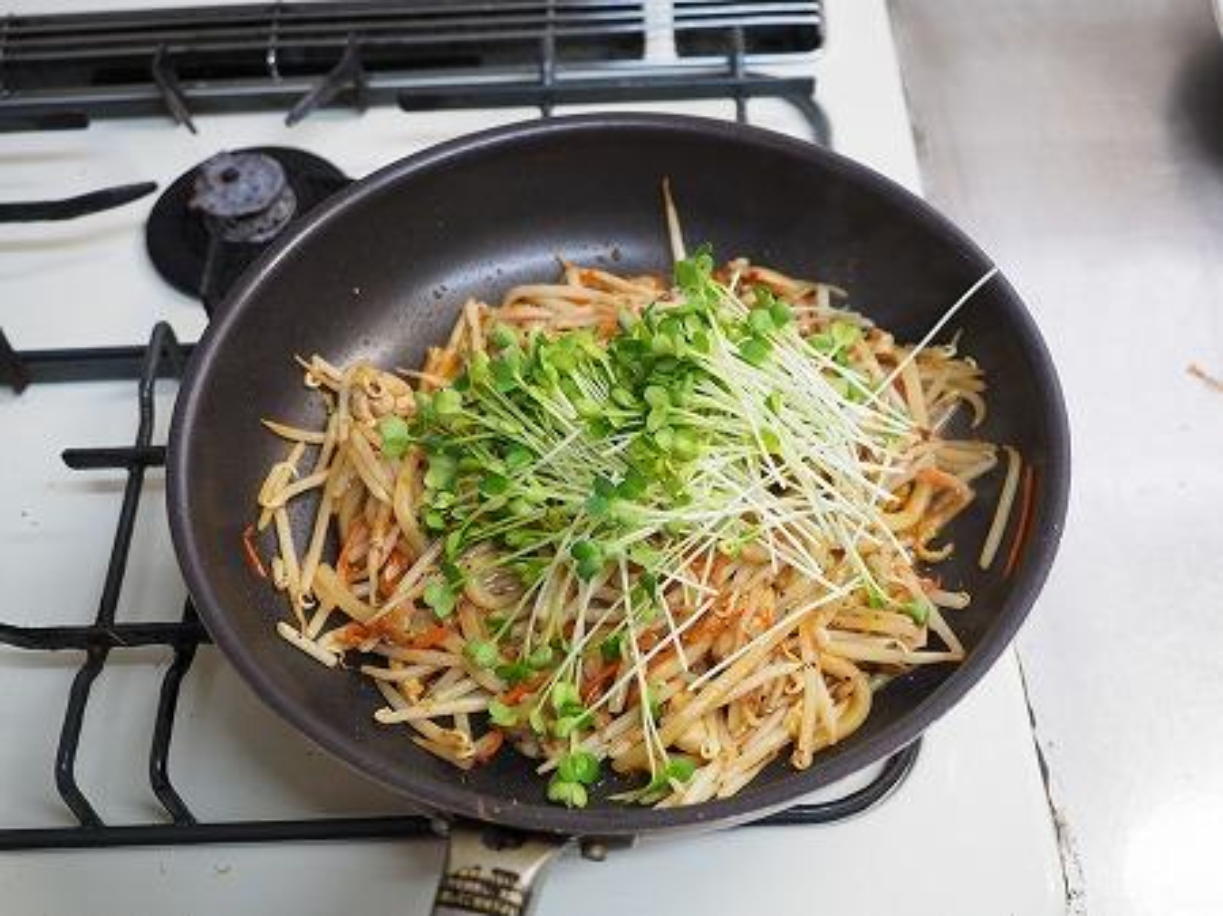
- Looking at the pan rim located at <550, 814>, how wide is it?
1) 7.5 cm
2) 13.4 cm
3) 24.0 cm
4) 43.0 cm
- 3
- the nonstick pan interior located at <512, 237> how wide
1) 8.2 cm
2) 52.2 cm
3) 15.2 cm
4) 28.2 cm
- 4
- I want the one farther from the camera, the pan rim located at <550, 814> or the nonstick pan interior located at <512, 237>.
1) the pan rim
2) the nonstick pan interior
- 2
